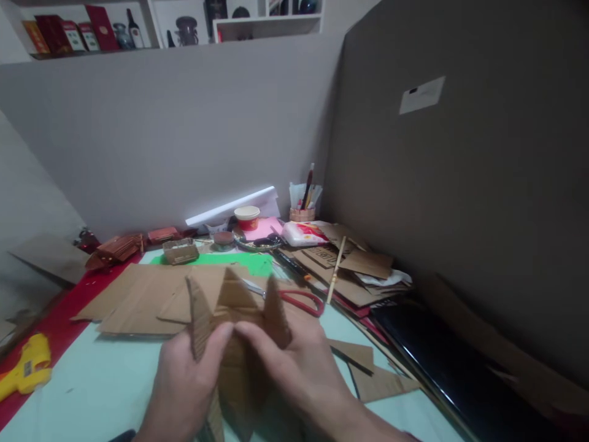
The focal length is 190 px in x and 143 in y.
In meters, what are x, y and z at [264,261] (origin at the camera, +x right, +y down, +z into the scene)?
(-0.077, 0.135, 0.479)

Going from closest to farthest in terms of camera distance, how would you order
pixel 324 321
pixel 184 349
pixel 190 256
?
pixel 184 349 < pixel 324 321 < pixel 190 256

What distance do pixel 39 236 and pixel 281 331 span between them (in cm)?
170.2

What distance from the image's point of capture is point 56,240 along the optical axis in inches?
34.77

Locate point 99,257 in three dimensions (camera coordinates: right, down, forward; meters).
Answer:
(-0.498, 0.128, 0.371)

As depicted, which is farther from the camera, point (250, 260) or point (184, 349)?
point (250, 260)

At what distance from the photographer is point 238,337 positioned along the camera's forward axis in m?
0.192

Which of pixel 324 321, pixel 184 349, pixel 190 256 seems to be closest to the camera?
pixel 184 349

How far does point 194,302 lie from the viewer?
15.5 cm

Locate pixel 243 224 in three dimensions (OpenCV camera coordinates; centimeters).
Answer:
(-15.4, 1.5, 55.9)

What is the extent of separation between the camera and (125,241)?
419 mm

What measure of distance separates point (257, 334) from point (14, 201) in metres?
1.632

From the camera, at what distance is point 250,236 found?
553 millimetres

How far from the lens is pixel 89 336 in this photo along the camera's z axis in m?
0.235

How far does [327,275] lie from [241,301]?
0.251m

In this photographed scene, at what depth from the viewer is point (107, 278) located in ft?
1.184

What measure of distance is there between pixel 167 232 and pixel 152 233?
0.044 meters

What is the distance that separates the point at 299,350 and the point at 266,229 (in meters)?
0.448

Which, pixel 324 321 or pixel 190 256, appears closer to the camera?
pixel 324 321

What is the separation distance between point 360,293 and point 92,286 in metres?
0.576

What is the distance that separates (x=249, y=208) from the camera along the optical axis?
550 millimetres

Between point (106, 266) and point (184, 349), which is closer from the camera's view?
point (184, 349)

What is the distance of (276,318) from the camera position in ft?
0.600
